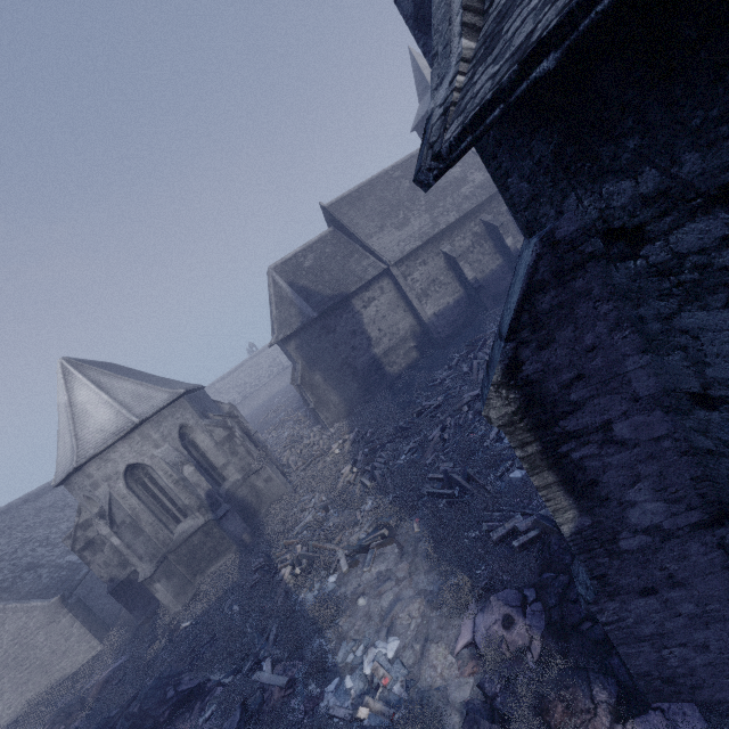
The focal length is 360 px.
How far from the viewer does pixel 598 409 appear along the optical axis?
341 centimetres

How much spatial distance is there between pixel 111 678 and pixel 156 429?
9328mm

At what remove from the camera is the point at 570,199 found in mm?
2832

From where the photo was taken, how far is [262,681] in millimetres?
9164

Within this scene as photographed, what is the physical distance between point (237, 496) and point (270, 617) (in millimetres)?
7578

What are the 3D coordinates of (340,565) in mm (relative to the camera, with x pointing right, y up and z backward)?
(-764, -6270, -11367)

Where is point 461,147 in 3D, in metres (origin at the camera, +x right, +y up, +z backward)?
(0.66, 1.47, -2.48)

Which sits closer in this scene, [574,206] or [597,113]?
[597,113]

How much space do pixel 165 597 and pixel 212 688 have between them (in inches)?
252

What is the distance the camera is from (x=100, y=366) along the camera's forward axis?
62.7 feet

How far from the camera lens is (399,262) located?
81.9 feet

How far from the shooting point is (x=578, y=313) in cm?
313

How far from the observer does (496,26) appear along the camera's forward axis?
2.41 metres

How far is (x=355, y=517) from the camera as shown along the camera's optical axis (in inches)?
534

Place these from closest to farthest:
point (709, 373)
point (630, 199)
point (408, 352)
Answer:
1. point (630, 199)
2. point (709, 373)
3. point (408, 352)

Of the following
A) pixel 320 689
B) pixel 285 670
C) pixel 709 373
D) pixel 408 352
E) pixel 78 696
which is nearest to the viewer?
pixel 709 373

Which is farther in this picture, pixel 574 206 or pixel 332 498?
pixel 332 498

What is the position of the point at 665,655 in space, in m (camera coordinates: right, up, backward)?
(3.52, -3.40, -4.25)

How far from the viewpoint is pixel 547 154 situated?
2.76 metres

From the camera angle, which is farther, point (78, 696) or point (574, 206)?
point (78, 696)

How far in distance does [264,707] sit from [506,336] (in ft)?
34.0

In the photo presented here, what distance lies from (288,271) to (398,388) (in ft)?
36.9

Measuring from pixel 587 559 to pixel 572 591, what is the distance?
2670mm
